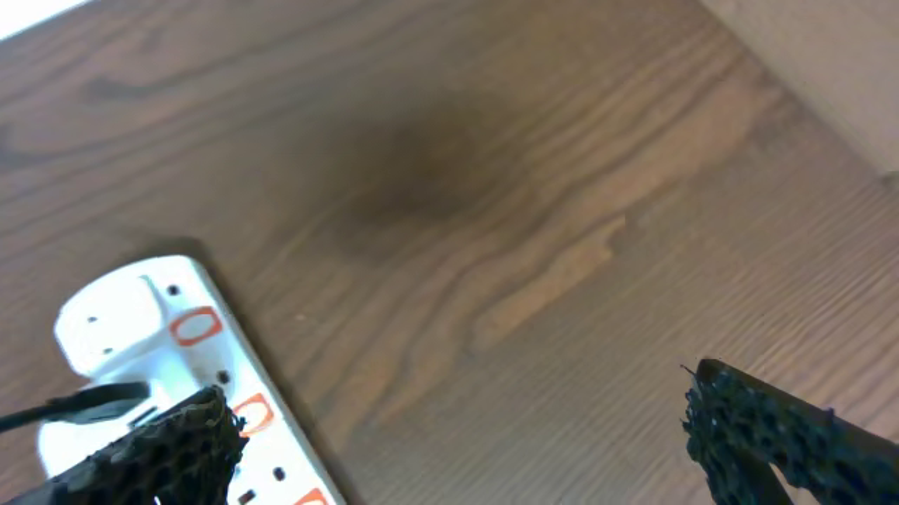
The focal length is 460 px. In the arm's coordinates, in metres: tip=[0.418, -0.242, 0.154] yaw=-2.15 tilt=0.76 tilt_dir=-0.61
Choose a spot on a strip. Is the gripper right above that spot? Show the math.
Strip: pixel (134, 366)
Going straight down, the gripper lands at: (435, 411)
Error right in the image ≈ -0.146 m
Error up in the image ≈ 0.019 m
Image right, in the arm's axes = (cos(yaw), sin(yaw)) = (cos(-2.15), sin(-2.15)) = (-0.547, -0.837)
Image up, in the arm's axes = (-sin(yaw), cos(yaw)) = (0.837, -0.547)
Move = error right × image right + error up × image up = -0.146 × (-0.547, -0.837) + 0.019 × (0.837, -0.547) = (0.096, 0.112) m
Target = tip + move = (0.418, -0.242) + (0.096, 0.112) = (0.514, -0.130) m
Distance to move = √(0.096² + 0.112²) = 0.148 m
Lined up (within 0.02 m)? 0.148 ≥ 0.02, so no
